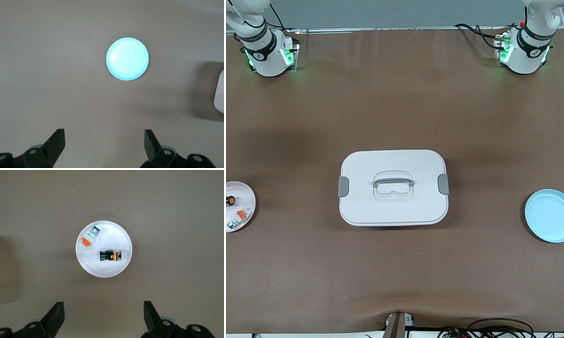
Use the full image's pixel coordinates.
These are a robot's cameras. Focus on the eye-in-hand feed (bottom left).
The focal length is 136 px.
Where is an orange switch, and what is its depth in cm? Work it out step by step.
Location: (110, 255)
Opposite edges: (99, 255), (121, 255)
Size in pixels = 121 - 99 = 22 px
True size: about 6.6 cm
Depth = focal length * true size / size in pixels = 136 * 6.6 / 22 = 40.8 cm
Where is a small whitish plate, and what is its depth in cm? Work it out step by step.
Location: (104, 269)
Opposite edges: (97, 221), (110, 276)
Size in pixels = sqrt((110 - 97)^2 + (276 - 221)^2) = 57 px
True size: about 18.6 cm
Depth = focal length * true size / size in pixels = 136 * 18.6 / 57 = 44.4 cm
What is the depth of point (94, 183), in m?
0.426
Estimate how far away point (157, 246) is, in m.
0.437
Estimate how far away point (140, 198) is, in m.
0.419
